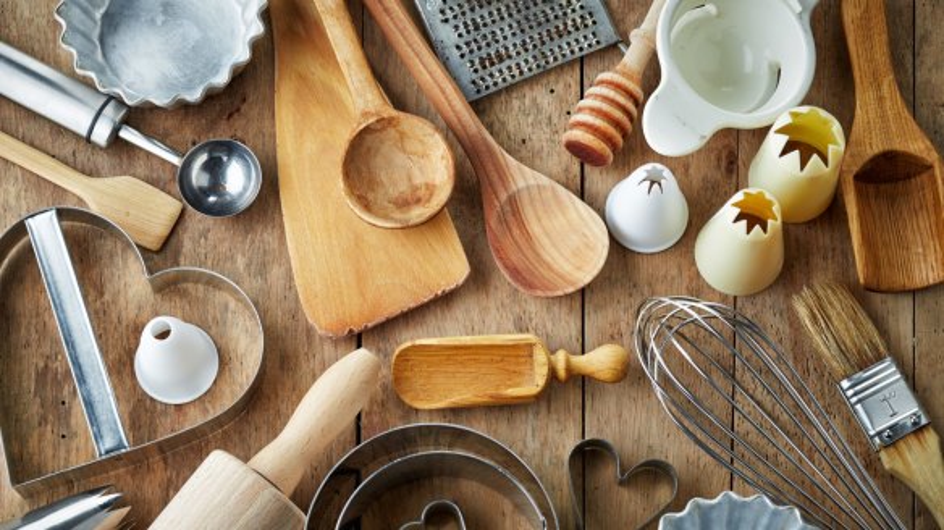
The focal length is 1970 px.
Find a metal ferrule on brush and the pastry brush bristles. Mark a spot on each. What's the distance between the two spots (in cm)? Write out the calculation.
Metal ferrule on brush: at (883, 403), depth ≈ 85.8 cm
Pastry brush bristles: at (839, 328), depth ≈ 86.6 cm
Offset across the image ≈ 3.7 cm
Depth offset = 86.6 − 85.8 = 0.8 cm
Straight-line distance = √(offset across the image² + depth offset²) = √(3.7² + 0.8²) = 3.8 cm
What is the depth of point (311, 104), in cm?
89.6
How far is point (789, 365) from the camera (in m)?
0.86
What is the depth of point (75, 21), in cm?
89.1
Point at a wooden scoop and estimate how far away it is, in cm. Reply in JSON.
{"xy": [492, 370], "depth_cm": 87.2}
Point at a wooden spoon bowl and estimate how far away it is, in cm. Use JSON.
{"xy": [398, 170], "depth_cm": 88.7}
